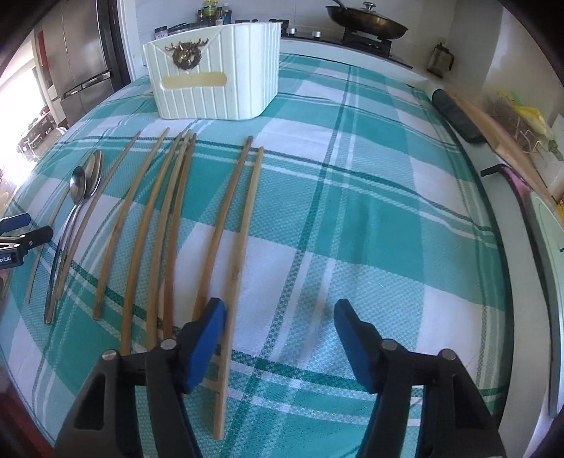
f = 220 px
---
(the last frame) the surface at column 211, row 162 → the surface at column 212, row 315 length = 0.149 m
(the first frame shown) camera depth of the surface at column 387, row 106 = 0.296 m
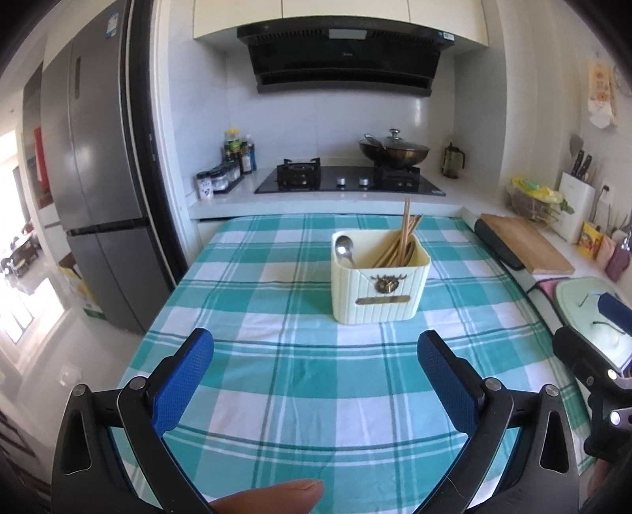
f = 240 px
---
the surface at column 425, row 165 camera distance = 1.223 m
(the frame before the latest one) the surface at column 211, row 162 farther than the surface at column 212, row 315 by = 0.094 m
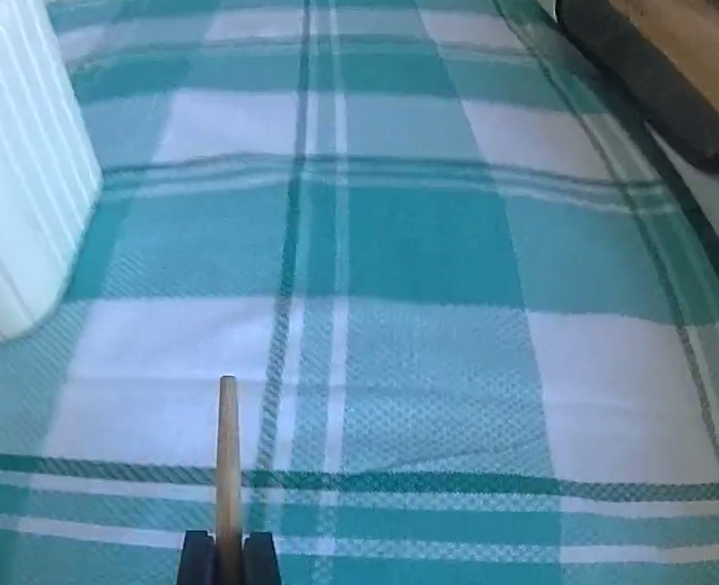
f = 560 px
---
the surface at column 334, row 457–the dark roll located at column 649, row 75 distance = 0.302 m
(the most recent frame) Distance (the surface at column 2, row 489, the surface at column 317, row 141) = 0.228 m
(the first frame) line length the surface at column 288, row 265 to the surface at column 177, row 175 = 0.132 m
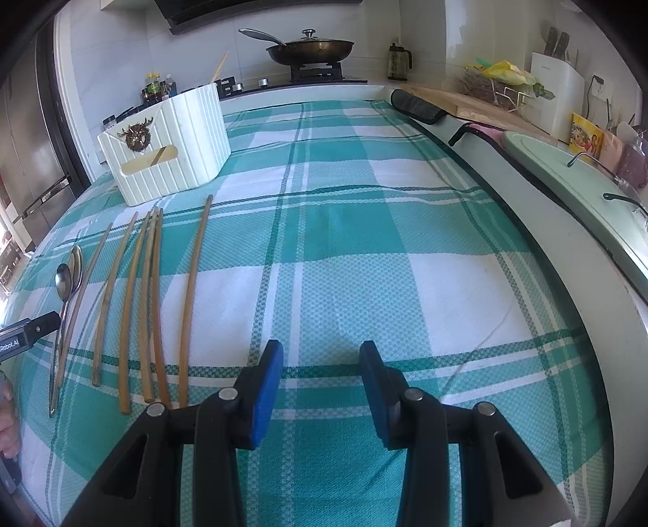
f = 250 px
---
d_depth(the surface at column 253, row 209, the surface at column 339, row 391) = 0.109 m
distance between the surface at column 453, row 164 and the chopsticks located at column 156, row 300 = 0.345 m
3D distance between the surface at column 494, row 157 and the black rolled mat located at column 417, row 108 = 0.237 m
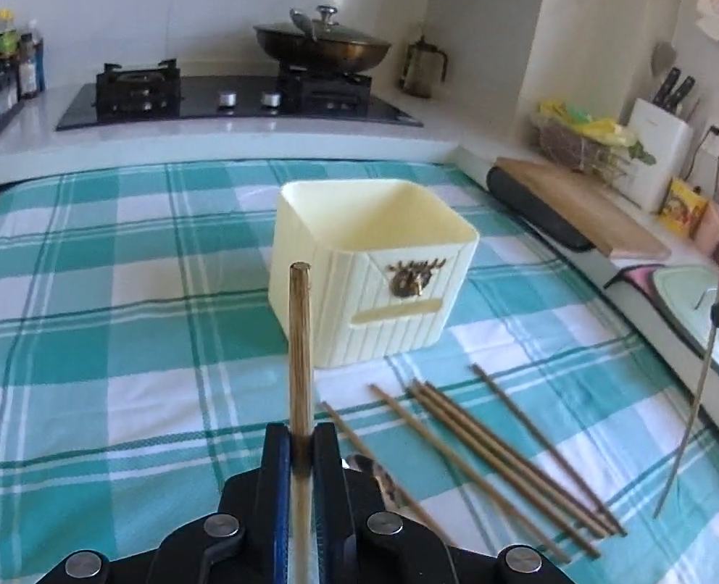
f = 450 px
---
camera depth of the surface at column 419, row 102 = 1.186 m
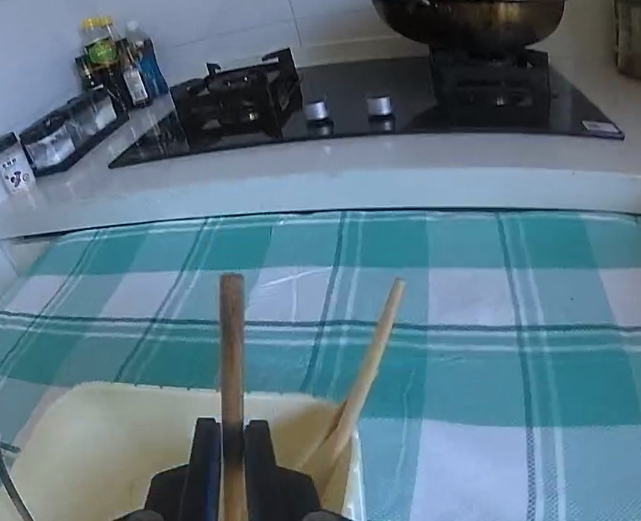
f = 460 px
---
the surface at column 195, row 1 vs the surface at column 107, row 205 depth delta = 0.335 m
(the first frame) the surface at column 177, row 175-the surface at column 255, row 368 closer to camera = The surface at column 255, row 368
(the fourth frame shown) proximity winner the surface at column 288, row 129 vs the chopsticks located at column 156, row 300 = The chopsticks located at column 156, row 300
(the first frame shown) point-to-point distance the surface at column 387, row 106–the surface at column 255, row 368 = 0.423 m
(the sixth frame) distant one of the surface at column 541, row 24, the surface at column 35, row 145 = The surface at column 35, row 145
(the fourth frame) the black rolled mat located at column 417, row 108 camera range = 0.335 m
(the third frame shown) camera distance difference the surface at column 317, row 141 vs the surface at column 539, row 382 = 0.096 m
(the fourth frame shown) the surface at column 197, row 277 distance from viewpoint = 0.171 m
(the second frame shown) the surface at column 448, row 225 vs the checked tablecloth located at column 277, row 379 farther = The surface at column 448, row 225
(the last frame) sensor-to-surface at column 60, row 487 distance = 0.189 m
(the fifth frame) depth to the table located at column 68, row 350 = 0.343 m
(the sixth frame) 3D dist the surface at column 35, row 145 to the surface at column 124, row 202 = 0.286 m
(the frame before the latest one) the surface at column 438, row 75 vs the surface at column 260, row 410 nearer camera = The surface at column 260, row 410
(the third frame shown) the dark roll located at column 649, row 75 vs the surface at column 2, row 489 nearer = The surface at column 2, row 489
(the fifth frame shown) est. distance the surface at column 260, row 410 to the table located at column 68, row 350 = 0.189 m
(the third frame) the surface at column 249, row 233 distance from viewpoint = 0.242 m
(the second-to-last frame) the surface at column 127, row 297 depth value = 0.417 m
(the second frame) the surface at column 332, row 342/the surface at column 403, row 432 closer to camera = The surface at column 403, row 432
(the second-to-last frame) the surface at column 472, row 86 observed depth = 1.135 m
